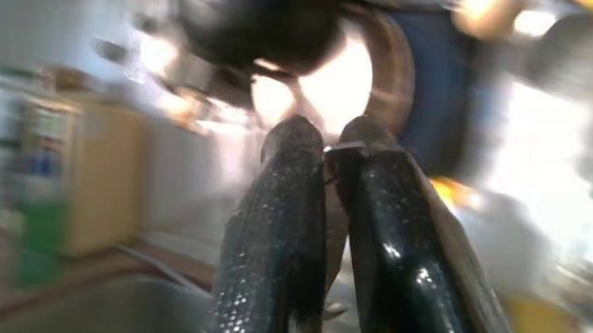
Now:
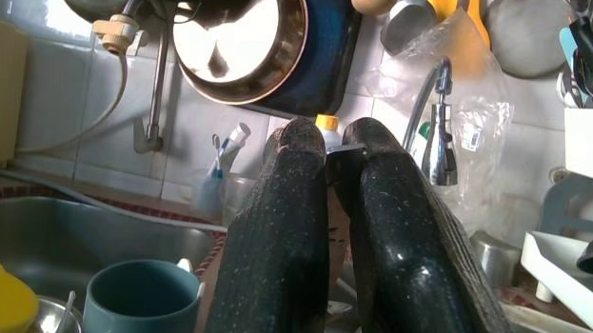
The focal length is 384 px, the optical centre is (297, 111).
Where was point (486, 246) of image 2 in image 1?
out of view
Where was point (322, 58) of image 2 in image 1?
[432, 106]
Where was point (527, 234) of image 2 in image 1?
out of view
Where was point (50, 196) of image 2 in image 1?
[154, 276]
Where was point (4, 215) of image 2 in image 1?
[114, 298]
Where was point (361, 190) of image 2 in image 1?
on the gripper
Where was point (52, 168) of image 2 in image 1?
[166, 245]
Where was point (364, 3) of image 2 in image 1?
[481, 26]
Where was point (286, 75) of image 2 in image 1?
hidden
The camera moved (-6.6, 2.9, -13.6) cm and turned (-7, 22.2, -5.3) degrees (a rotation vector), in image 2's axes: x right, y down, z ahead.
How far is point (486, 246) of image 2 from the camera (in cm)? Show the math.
In image 1: out of view, so can't triangulate
Depth ≈ 64.3 cm
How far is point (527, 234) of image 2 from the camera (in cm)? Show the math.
In image 1: out of view, so can't triangulate
Depth ≈ 62.3 cm
